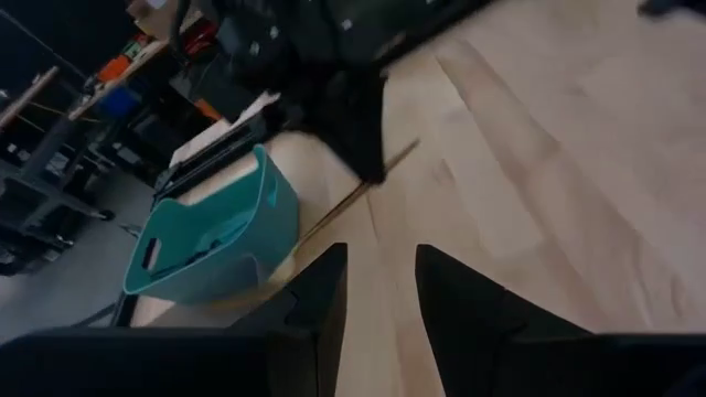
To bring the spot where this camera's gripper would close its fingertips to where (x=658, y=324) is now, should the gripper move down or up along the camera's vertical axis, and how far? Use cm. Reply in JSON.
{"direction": "down", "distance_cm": 5.1}

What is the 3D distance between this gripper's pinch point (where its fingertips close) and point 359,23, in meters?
0.131

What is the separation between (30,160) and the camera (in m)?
2.884

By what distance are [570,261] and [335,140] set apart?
18.3 centimetres

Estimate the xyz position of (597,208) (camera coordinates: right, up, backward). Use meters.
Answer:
(0.174, -0.005, -0.254)

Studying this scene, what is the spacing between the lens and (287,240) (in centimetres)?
38.1

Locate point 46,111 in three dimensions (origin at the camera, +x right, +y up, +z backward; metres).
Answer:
(-2.681, 0.783, -3.069)

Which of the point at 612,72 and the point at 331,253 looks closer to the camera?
the point at 331,253

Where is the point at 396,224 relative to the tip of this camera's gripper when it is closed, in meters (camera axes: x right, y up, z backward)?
(0.029, -0.002, -0.233)

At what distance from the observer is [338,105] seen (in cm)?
24.0

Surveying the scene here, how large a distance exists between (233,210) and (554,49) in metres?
0.428

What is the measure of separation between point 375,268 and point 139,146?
9.460 ft

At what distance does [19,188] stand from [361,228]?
3.967 m

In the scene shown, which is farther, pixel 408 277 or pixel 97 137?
pixel 97 137

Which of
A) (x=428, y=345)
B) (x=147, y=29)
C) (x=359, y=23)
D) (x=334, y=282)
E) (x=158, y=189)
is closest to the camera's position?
(x=334, y=282)

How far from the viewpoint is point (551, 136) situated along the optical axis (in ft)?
1.019

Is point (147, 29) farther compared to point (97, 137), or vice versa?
point (97, 137)

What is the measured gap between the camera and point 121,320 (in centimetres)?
48.3

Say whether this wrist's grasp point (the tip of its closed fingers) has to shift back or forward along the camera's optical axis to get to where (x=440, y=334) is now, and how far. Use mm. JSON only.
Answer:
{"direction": "back", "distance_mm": 24}

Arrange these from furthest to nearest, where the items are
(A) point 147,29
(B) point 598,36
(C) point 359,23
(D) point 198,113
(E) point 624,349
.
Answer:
(D) point 198,113
(A) point 147,29
(B) point 598,36
(C) point 359,23
(E) point 624,349

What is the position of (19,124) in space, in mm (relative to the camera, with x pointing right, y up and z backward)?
(-2829, 656, -2977)

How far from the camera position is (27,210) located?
10.149 feet

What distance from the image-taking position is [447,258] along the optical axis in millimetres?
93

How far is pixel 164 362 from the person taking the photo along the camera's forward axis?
0.113ft

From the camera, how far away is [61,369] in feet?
0.114

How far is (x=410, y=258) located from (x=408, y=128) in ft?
0.562

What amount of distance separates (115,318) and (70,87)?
3724 millimetres
